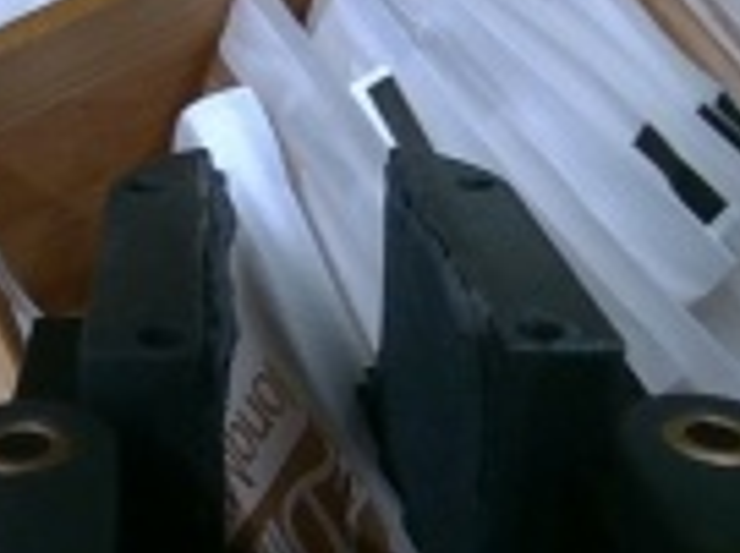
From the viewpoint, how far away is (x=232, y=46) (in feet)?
0.399

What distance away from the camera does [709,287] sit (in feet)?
0.350

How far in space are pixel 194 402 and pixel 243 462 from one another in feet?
0.112

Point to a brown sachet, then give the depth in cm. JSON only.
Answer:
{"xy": [304, 528], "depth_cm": 10.9}

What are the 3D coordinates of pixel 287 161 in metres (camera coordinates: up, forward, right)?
(0.011, 0.115, -0.008)

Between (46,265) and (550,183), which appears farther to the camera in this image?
(46,265)

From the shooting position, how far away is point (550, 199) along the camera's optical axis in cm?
11.0

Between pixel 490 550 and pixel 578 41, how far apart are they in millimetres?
55

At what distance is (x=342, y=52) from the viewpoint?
0.393ft

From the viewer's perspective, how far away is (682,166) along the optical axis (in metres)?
0.108

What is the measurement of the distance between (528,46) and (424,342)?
1.72 inches

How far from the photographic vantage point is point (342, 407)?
99mm

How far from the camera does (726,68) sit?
111mm

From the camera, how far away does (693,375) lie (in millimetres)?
106

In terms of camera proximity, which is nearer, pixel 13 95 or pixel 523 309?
pixel 523 309

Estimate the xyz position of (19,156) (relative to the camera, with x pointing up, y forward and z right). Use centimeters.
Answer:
(1.3, 12.4, -3.8)

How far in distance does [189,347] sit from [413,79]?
0.056 metres

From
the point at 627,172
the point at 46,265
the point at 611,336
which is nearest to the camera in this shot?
the point at 611,336
